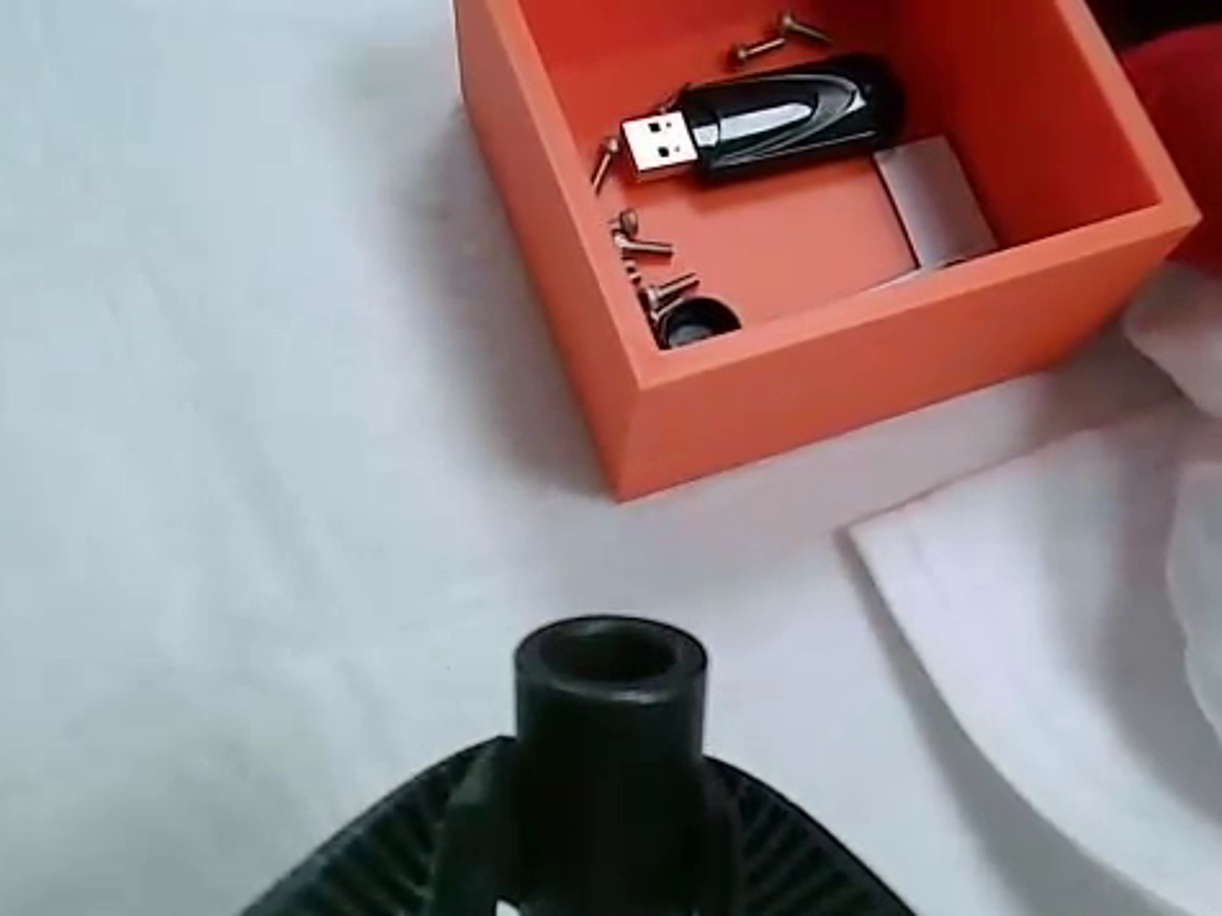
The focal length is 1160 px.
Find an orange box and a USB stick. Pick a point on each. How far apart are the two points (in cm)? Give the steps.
Orange box: at (904, 361), depth ≈ 21.2 cm
USB stick: at (762, 117), depth ≈ 24.1 cm
Gap in the image plane ≈ 6.2 cm
Depth gap = 24.1 − 21.2 = 2.9 cm
Total distance = √(gap in the image plane² + depth gap²) = √(6.2² + 2.9²) = 6.8 cm
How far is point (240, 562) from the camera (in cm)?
22.0
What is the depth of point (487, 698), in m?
0.217
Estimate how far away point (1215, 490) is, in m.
0.207
